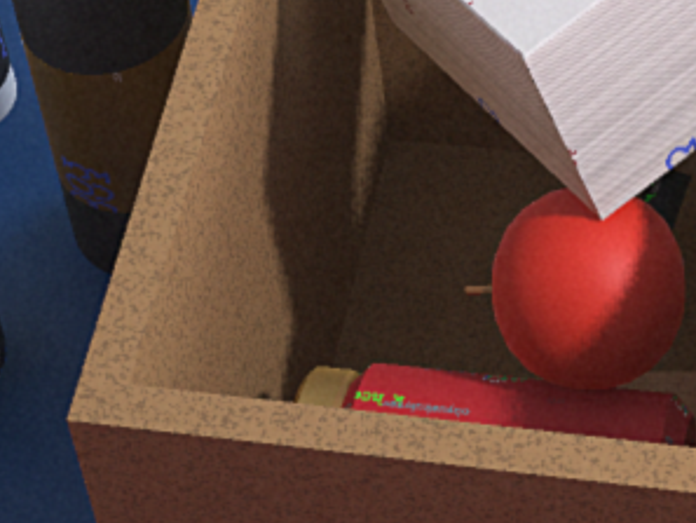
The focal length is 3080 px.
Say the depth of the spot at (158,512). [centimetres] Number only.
86.2
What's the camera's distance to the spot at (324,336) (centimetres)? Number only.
108.7
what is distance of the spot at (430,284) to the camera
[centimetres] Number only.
112.5
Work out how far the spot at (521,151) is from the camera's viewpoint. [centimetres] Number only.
115.9
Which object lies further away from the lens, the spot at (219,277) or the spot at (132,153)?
spot at (132,153)
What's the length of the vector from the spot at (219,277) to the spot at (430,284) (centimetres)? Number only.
20.9
